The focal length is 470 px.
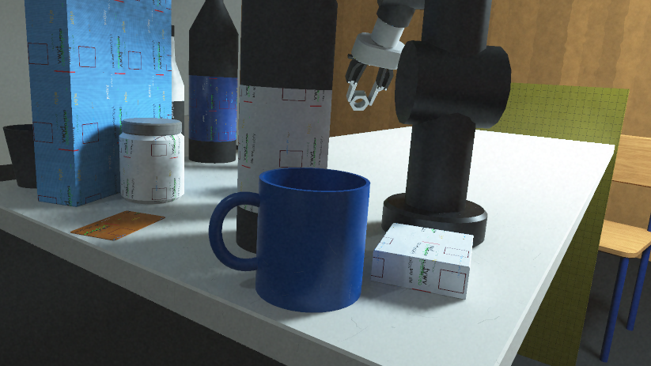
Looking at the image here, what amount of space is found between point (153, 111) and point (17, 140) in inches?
6.85

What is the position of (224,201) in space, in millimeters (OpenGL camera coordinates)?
(-74, -14, -347)

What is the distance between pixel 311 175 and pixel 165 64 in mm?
402

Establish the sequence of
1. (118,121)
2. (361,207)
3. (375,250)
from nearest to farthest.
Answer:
(361,207) → (375,250) → (118,121)

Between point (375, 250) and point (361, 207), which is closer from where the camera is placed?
point (361, 207)

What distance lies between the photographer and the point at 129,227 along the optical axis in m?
0.493

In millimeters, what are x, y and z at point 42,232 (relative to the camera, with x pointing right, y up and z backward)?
(-296, -52, -490)

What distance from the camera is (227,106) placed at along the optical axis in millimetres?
852

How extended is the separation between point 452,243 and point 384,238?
61 millimetres

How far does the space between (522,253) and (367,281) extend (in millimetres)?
193

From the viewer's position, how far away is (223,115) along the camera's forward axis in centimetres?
85.0

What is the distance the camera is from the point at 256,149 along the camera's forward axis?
426 mm

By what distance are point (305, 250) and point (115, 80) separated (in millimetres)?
401

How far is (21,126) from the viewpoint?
25.32 inches

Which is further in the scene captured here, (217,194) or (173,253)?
(217,194)

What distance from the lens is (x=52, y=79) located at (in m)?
0.524

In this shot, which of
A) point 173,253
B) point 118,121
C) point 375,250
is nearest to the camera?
point 375,250

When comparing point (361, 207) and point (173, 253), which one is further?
point (173, 253)

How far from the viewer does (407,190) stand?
526 mm

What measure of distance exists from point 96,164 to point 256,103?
0.274 meters

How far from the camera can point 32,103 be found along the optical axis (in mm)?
537

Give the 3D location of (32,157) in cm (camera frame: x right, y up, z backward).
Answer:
(-37.8, 3.3, -60.5)

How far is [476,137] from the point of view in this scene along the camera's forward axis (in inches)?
61.35
